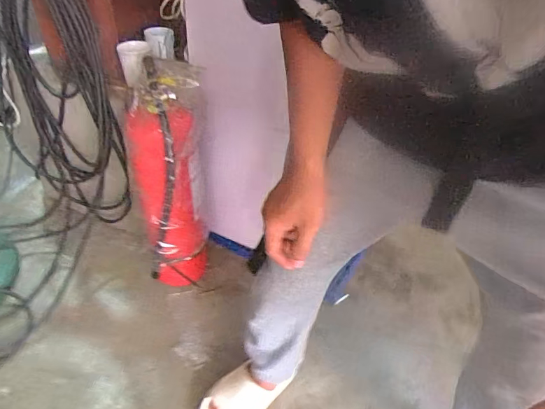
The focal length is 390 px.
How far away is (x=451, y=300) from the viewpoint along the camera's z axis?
4.105 feet

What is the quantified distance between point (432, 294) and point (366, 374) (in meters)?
0.39

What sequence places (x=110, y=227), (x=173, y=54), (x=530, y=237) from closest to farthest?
(x=530, y=237) → (x=173, y=54) → (x=110, y=227)

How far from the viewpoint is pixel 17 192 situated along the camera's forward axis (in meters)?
1.34

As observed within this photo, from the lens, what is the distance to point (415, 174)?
0.48m

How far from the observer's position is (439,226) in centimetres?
48.0

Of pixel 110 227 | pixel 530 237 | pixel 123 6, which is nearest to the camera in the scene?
pixel 530 237

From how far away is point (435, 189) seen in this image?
480 millimetres

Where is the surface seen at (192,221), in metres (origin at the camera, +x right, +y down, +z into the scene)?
(-0.215, 0.046, 1.048)

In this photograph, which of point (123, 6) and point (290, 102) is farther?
point (123, 6)

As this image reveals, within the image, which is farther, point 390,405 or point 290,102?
point 390,405

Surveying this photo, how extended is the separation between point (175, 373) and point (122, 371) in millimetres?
136

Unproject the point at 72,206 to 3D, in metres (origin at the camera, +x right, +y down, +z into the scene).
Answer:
(-0.641, 0.006, 1.249)

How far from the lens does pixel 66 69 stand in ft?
3.45

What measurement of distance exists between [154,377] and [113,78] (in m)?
0.77

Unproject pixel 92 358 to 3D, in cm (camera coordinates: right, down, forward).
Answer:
(-47.8, 41.0, 103.7)

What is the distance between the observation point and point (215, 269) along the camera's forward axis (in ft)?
3.90

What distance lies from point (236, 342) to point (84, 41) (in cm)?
88.1

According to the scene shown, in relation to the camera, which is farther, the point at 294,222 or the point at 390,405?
the point at 390,405

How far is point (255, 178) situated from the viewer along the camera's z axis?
1.10 metres

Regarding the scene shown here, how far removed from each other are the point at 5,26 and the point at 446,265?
141.0 centimetres

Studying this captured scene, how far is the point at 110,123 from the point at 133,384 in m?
0.67

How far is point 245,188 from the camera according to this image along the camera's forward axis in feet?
3.61
